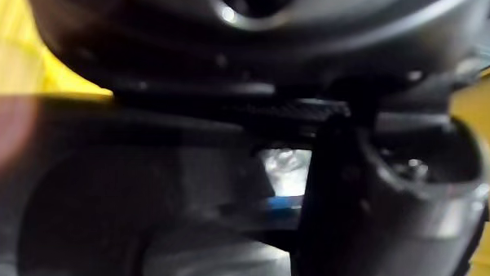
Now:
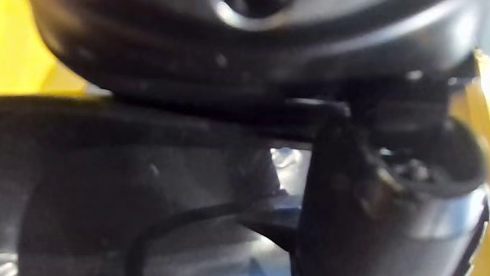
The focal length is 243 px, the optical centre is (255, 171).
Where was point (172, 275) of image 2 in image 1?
moved
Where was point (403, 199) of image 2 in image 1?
on the gripper
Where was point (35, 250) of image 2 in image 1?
moved
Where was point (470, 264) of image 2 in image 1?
on the gripper
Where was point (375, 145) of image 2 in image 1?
on the gripper
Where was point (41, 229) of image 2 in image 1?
moved
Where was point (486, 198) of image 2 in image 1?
on the gripper
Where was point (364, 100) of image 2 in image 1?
on the gripper
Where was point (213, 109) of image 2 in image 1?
on the gripper
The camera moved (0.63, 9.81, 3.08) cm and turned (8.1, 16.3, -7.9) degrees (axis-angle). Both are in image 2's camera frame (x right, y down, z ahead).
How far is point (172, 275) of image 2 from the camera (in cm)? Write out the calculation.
Match in image 1: it moved, so can't triangulate
Depth ~ 9.0 cm
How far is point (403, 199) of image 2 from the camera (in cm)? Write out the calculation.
Match in image 1: it moves with the camera, so can't triangulate
Depth ~ 4.2 cm
